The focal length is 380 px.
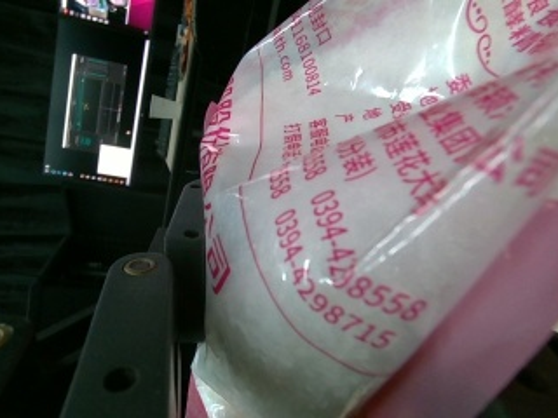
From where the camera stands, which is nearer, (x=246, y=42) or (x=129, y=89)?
(x=246, y=42)

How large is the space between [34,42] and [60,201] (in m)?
0.77

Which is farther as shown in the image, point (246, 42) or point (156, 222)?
point (156, 222)

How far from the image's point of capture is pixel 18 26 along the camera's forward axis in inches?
65.70

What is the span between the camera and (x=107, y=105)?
157.9 centimetres

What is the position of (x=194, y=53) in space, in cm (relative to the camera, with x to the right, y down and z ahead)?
(-25.7, -47.2, 112.7)

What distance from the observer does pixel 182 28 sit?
53.62 inches

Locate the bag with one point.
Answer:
[403,218]

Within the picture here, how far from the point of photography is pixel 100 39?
153.8 cm

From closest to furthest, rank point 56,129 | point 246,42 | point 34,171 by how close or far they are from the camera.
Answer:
point 246,42
point 56,129
point 34,171

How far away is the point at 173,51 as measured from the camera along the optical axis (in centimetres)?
151.9

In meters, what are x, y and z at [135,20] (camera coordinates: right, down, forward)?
(-0.613, -0.805, 1.560)

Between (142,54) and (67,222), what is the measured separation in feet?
3.10

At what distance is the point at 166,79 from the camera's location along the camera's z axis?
162.9 cm

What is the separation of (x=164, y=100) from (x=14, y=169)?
110.4 centimetres

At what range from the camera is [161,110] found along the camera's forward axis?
1.25 m

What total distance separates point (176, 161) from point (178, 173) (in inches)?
1.51

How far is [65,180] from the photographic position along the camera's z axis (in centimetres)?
160.3
